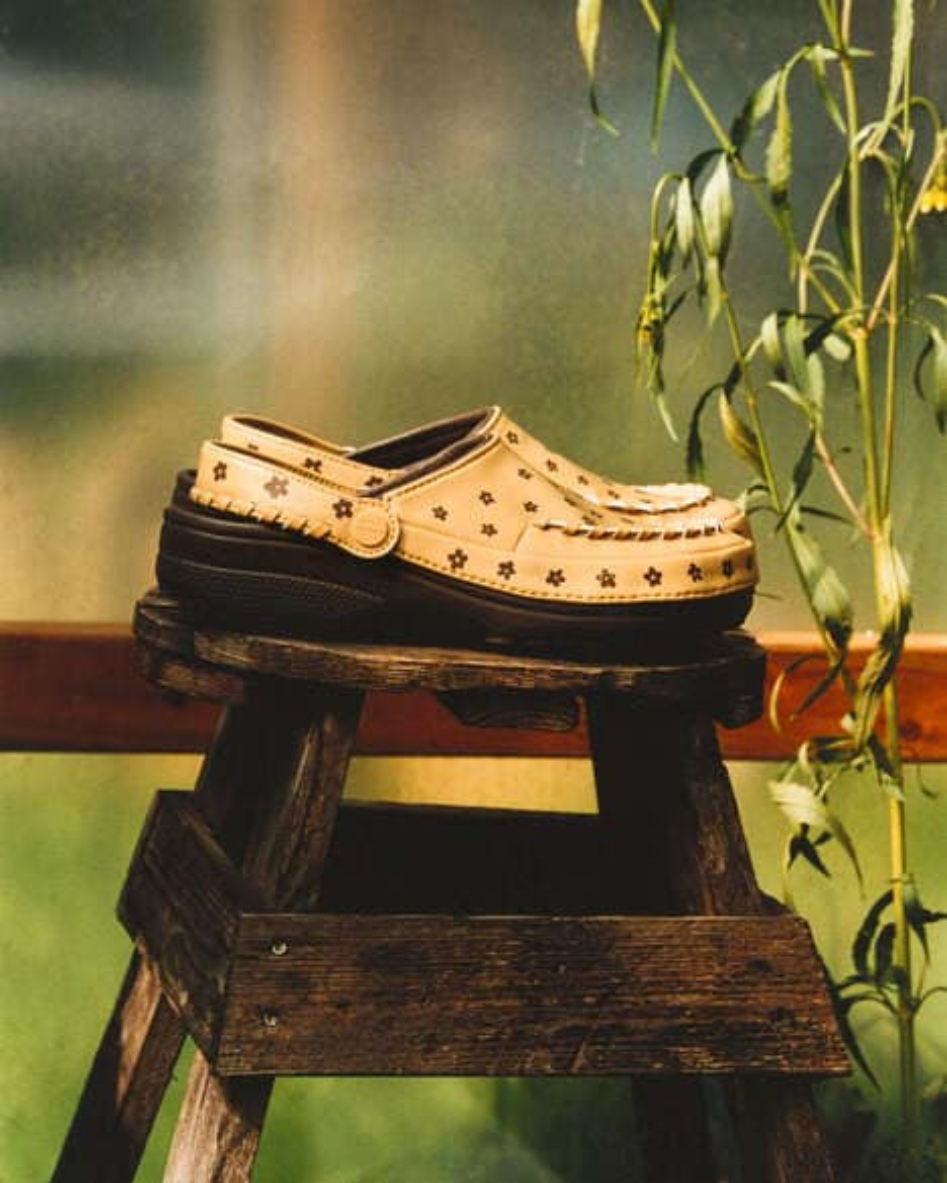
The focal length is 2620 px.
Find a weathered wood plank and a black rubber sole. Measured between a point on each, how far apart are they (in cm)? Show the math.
Weathered wood plank: pixel (527, 999), depth ~ 116.0 cm
Black rubber sole: pixel (393, 593), depth ~ 118.1 cm
Gap in the image plane ~ 19.0 cm
Depth gap = 118.1 - 116.0 = 2.1 cm
Distance = sqrt(gap in the image plane**2 + depth gap**2) = sqrt(19.0**2 + 2.1**2) = 19.1 cm
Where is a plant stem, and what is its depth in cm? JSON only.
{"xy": [901, 927], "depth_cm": 140.1}
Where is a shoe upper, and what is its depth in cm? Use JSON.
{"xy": [470, 514], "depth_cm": 118.6}
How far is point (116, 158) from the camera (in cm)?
155.9
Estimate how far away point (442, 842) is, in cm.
140.0
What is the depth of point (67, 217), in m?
1.56
